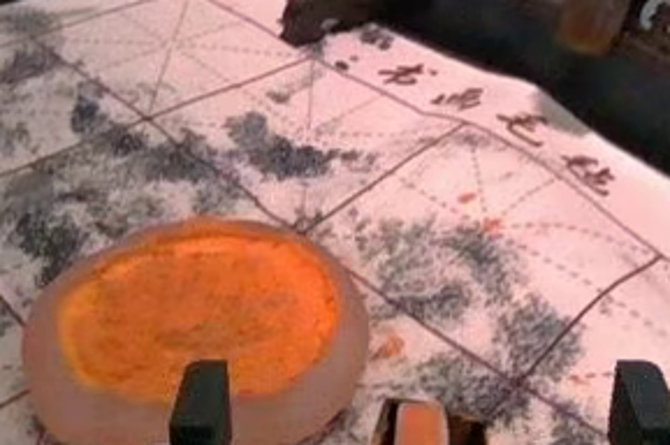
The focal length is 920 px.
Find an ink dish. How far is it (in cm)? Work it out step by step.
Position in the image: (205, 330)
Edge pixels: (25, 330), (367, 351)
Span in the image = √((367 - 25)² + (351 - 330)²) = 343 px
True span ≈ 10.3 cm
Distance = focal length × true span / span in the image = 920 × 10.3 / 343 = 27.6 cm
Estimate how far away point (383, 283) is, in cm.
32.6
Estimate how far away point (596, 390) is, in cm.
28.1
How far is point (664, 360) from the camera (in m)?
0.291
